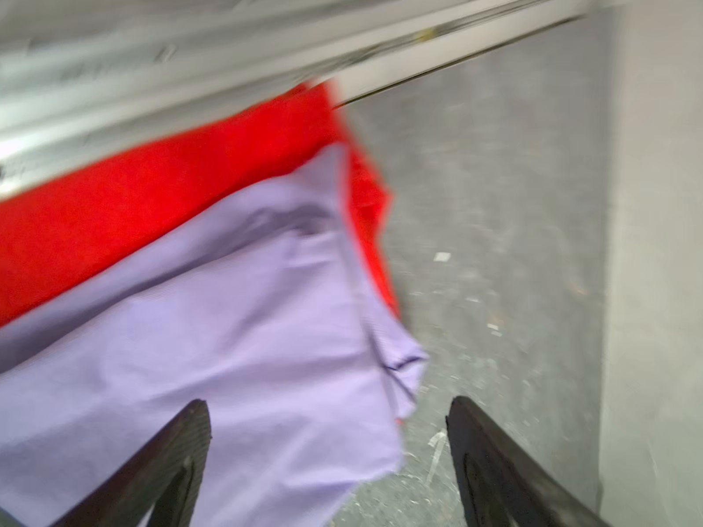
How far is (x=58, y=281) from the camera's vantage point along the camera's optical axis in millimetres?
123

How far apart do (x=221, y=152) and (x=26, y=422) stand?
13.9cm

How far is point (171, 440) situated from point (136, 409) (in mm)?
103

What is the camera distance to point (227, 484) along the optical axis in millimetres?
177

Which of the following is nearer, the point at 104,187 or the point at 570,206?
the point at 104,187

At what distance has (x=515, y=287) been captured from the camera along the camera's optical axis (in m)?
0.371

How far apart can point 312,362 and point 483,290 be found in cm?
23.0

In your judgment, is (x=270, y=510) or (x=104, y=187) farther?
(x=270, y=510)

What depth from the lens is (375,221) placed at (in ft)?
0.760

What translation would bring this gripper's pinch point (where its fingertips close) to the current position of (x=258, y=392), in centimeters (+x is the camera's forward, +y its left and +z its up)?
(8.1, 4.9, -2.5)

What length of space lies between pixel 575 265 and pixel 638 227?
127mm

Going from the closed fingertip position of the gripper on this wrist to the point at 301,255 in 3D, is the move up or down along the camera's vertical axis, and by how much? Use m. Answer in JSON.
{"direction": "up", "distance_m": 0.051}

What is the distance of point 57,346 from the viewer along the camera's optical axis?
0.121m

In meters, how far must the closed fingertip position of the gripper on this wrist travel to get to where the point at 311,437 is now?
0.126

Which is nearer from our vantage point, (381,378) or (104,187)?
(104,187)

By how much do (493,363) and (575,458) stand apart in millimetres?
412

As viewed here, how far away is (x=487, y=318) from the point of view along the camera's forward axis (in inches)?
14.02

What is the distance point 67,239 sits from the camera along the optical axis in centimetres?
12.0

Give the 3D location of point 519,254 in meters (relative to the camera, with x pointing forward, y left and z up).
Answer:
(0.361, -0.196, 0.010)

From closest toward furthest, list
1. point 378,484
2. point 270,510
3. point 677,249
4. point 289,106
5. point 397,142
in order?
point 289,106 < point 270,510 < point 397,142 < point 378,484 < point 677,249

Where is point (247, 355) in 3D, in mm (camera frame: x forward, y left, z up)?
(168, 60, -49)

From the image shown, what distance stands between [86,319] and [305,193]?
11.8 cm

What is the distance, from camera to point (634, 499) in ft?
2.334

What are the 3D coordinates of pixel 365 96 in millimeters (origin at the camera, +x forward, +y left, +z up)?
(215, -10, 116)

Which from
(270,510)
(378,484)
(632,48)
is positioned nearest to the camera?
(270,510)

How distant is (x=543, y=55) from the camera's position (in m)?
0.305

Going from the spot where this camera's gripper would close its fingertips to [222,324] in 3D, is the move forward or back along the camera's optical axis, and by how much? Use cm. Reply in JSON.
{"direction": "forward", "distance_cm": 6.1}
